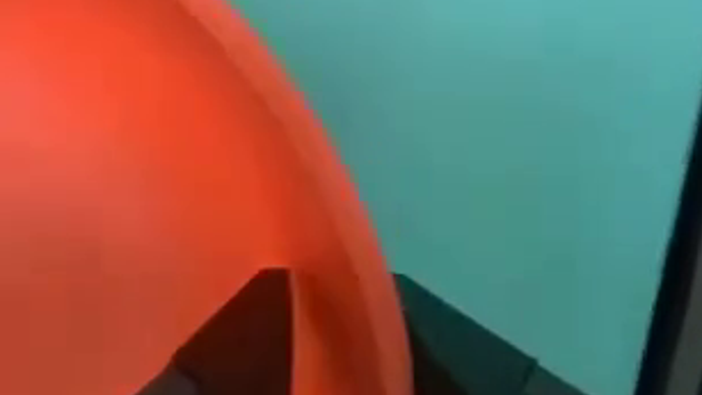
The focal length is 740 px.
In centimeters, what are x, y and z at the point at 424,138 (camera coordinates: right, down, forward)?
(1.3, -1.1, 13.8)

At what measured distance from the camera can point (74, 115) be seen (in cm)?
10.5

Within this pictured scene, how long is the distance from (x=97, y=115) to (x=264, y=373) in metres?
0.053

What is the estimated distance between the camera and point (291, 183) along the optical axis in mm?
92

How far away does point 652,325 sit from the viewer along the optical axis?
15.2 centimetres

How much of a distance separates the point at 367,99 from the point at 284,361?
0.222ft

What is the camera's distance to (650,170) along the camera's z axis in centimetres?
14.5

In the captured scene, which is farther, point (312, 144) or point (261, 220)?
point (261, 220)

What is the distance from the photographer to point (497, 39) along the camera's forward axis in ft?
0.450

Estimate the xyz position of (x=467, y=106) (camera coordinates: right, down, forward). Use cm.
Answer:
(2.1, -1.7, 13.9)

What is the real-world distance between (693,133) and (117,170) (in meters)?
0.105

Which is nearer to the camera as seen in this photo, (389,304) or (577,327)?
(389,304)

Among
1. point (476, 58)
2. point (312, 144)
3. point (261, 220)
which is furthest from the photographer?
point (476, 58)

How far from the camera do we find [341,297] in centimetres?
8.9

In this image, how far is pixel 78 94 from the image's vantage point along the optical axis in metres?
0.103

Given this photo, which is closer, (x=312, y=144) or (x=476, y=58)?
(x=312, y=144)

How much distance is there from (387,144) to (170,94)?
5.0cm

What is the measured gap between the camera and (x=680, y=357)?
151mm

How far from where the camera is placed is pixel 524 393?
7.0 centimetres

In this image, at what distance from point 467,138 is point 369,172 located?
0.019 metres

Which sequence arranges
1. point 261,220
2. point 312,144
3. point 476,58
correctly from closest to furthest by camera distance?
point 312,144 < point 261,220 < point 476,58

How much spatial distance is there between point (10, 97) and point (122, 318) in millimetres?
39

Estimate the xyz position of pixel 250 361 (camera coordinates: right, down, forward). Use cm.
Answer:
(-1.0, 1.6, 7.3)
